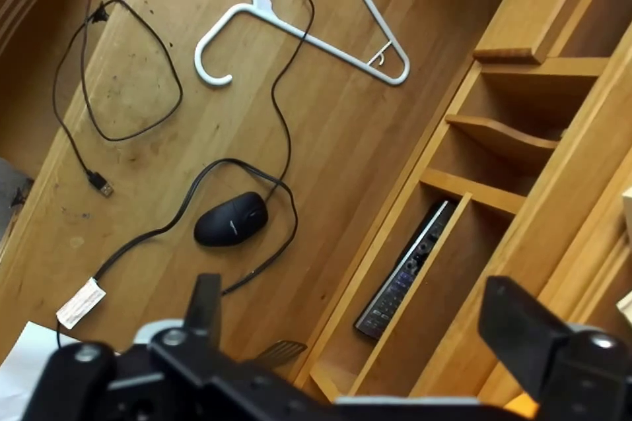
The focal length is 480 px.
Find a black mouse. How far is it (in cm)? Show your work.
Pixel: (235, 220)
Edges: (196, 240), (266, 205)
Size in the image = √((266 - 196)² + (240 - 205)²) = 78 px
Actual size ≈ 10.7 cm
Distance from the camera = focal length · actual size / size in the image = 480 · 10.7 / 78 = 65.8 cm
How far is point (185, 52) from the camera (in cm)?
58.7
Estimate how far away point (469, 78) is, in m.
0.557
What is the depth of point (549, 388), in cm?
9.1
